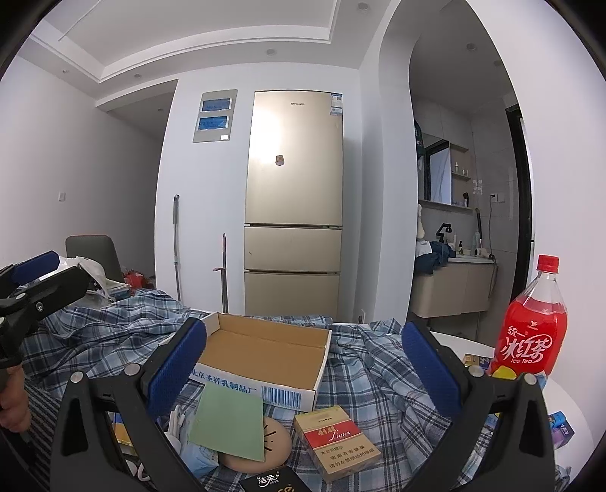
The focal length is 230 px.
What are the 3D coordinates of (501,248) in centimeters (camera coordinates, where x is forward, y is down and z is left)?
(143.1, -3.2, -168.5)

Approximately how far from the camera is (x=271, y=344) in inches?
16.35

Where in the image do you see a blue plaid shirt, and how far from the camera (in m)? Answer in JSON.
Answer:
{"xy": [379, 379], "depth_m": 0.290}

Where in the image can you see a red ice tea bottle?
(530,333)

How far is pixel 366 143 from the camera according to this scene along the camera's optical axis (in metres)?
1.577

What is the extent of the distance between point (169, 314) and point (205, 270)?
1324 mm

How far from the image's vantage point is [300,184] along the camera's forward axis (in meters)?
1.203

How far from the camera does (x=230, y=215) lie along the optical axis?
1.699m

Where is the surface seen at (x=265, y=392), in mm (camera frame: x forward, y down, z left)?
(245, 171, 45)

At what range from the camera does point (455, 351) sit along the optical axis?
36.8 cm

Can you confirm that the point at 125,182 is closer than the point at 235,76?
No

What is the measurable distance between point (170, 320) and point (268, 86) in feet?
6.353

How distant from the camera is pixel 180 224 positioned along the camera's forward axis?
1696 mm

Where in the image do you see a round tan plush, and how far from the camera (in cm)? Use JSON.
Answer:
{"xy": [273, 447], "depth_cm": 16.5}

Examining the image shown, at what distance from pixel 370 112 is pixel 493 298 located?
1.832 metres

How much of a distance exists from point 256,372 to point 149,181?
12.365ft

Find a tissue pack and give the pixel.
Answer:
(273, 481)

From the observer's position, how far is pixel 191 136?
1620 millimetres

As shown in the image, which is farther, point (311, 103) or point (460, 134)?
point (460, 134)

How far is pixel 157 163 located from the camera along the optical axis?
121.64 inches

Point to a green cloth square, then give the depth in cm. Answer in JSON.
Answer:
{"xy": [229, 424], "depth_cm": 17.1}

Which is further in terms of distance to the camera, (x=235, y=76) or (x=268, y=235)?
(x=235, y=76)

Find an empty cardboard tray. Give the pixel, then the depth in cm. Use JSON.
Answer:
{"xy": [265, 352], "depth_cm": 38.5}
